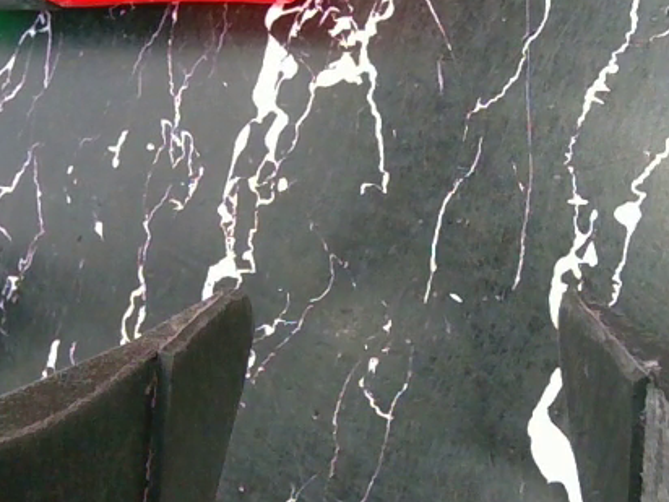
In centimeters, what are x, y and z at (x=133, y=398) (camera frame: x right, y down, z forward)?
(-2.6, 1.9, 9.7)

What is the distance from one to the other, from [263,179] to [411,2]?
82mm

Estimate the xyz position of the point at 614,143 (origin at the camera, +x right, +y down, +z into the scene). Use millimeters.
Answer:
(79, -30, 189)

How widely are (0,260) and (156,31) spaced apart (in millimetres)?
133

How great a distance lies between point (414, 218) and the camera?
225 mm

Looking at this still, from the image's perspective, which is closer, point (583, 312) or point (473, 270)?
point (583, 312)

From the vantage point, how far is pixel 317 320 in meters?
0.243

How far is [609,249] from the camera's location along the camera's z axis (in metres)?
0.188

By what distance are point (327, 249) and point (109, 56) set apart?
0.148 m

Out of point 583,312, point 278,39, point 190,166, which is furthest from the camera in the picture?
point 190,166

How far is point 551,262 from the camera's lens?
19.7cm

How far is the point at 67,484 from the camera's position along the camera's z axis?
81 mm

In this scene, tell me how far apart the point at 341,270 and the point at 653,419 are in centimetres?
16.1

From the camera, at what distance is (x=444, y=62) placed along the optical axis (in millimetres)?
223

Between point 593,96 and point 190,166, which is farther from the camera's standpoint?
point 190,166

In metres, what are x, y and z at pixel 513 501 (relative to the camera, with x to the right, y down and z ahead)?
(0.052, 0.072, 0.199)

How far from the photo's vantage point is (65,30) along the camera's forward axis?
0.339m

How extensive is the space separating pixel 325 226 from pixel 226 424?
0.116m

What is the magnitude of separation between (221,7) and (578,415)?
8.68 inches

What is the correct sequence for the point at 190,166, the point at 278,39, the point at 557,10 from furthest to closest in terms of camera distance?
the point at 190,166, the point at 278,39, the point at 557,10

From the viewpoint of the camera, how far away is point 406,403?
0.725 feet

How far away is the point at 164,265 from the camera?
11.35 inches

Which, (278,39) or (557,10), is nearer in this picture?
(557,10)
